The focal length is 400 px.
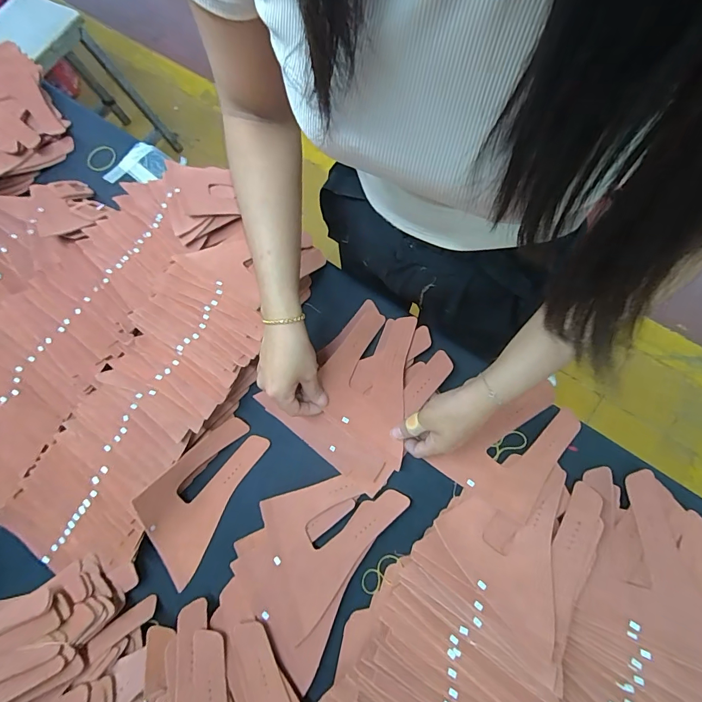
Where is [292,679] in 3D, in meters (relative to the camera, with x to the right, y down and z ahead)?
(-0.061, 0.341, 0.411)

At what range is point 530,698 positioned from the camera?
347mm

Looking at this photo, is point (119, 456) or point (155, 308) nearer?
point (119, 456)

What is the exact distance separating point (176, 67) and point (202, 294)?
5.757 ft

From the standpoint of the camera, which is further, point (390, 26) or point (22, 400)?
point (22, 400)

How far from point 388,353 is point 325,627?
318mm

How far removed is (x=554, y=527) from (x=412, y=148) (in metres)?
0.402

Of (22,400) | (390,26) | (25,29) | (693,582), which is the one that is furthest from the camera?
(25,29)

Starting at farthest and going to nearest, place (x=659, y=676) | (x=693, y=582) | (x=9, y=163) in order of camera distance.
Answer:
1. (x=9, y=163)
2. (x=693, y=582)
3. (x=659, y=676)

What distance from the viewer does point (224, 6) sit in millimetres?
256

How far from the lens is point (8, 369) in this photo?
1.640 ft

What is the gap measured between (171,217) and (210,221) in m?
0.057

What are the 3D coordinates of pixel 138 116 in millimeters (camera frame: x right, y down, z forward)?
(-894, -988, 1670)

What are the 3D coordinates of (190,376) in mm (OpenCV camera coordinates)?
(-198, 31, 489)

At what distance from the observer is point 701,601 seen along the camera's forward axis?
385mm

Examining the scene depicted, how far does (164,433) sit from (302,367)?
184 mm

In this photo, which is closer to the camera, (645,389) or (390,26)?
(390,26)

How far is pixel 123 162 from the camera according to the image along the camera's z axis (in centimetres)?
65.7

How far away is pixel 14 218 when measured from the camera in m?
0.574

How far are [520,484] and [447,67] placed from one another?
1.363 feet

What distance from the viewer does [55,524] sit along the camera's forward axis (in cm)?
47.3

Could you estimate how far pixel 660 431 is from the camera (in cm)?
118.9

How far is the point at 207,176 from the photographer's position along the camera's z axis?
60.4cm
